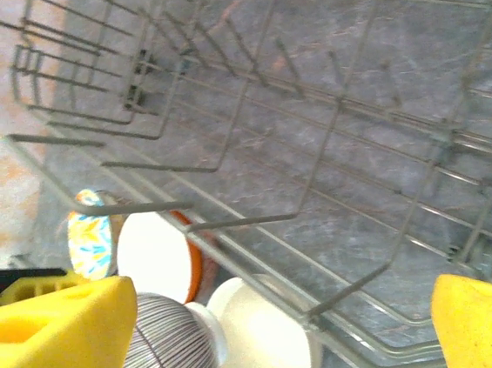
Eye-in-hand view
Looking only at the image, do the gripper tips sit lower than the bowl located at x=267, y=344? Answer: No.
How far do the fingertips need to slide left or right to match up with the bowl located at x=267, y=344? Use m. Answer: Roughly 0.014 m to the left for the bowl located at x=267, y=344.
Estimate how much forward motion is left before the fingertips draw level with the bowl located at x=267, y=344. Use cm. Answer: Around 15.1 cm forward.
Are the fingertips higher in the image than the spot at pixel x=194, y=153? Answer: No.
